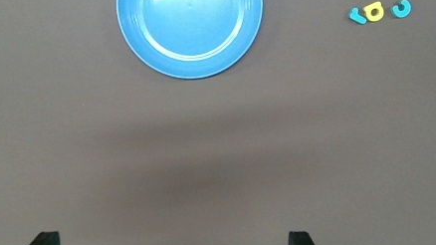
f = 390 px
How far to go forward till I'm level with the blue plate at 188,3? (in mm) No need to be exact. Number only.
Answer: 389
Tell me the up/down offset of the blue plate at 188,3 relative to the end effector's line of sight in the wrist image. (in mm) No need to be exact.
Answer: up: 155
